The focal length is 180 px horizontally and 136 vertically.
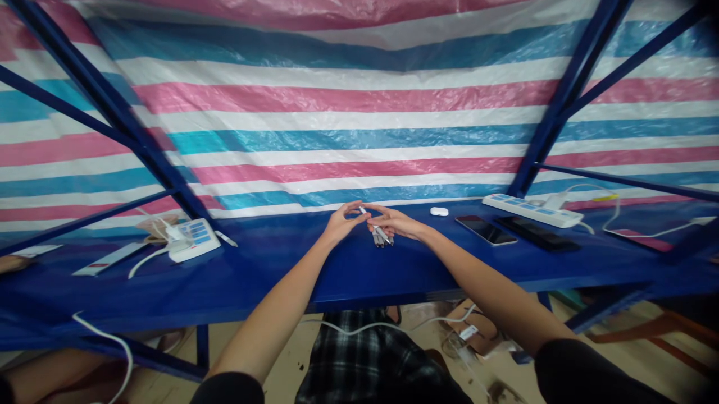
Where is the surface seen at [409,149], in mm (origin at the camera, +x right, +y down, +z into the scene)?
(170, -236, 593)

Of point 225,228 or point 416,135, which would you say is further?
point 225,228

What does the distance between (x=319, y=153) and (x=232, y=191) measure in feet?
1.159

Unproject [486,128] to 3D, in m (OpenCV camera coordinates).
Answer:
(0.403, -0.308, 0.555)

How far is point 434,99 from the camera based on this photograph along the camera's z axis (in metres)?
0.524

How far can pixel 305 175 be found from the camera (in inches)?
23.31

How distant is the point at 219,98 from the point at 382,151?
47.0cm

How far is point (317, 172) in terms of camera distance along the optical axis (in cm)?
60.2

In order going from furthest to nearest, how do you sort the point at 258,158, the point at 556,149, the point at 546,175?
the point at 546,175
the point at 556,149
the point at 258,158

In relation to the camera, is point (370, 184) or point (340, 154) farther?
point (370, 184)

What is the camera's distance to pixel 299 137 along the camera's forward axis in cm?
52.8

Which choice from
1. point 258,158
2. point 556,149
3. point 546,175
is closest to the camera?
point 258,158

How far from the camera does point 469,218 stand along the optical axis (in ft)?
2.590

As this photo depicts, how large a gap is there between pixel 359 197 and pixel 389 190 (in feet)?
0.390

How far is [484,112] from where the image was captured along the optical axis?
20.58 inches

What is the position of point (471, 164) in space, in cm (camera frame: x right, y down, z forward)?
(40.3, -17.9, 63.0)

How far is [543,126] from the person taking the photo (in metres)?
0.518

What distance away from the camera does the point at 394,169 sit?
61.4 cm

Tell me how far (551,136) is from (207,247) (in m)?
1.053

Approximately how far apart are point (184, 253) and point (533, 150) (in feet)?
3.521

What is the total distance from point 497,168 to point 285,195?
775 millimetres

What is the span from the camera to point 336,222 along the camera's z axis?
1.361 feet

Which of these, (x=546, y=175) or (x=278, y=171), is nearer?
(x=278, y=171)
